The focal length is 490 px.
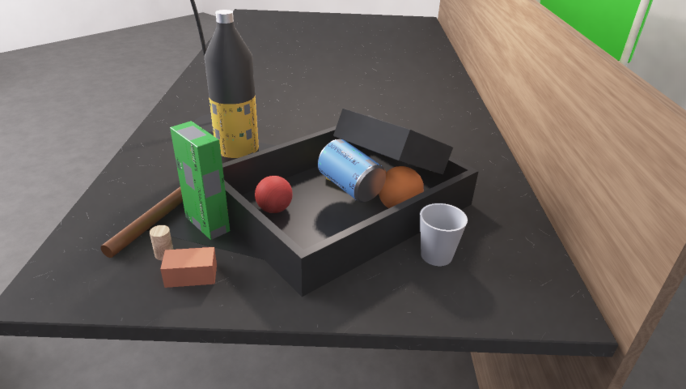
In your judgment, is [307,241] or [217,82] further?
[217,82]

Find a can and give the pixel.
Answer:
[352, 170]

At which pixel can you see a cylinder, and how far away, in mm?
(160, 241), 768 mm

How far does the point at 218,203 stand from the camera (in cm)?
81.0

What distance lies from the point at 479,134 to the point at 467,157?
0.13 meters

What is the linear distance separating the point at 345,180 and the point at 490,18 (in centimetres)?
80.8

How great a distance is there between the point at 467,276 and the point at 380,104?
67.8cm

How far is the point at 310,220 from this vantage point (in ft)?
2.90

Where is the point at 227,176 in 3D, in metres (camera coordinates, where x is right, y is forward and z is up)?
(-0.211, 0.904, 0.033)

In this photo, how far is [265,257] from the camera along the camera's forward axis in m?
0.79

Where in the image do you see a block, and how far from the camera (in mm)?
(188,267), 725 mm

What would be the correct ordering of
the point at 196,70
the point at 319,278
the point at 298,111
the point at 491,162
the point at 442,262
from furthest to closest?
the point at 196,70 → the point at 298,111 → the point at 491,162 → the point at 442,262 → the point at 319,278

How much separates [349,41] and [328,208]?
1061 millimetres

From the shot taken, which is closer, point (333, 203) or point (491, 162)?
point (333, 203)

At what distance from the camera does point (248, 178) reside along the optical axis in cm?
93.9

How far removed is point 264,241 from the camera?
0.77m

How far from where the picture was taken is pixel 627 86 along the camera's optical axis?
0.70m

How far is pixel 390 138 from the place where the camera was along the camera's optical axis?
2.710 ft

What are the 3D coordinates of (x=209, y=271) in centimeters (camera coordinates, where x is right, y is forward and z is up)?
(-19.8, 73.4, -11.5)

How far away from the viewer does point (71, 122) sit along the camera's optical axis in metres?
2.60

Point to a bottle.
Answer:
[231,90]
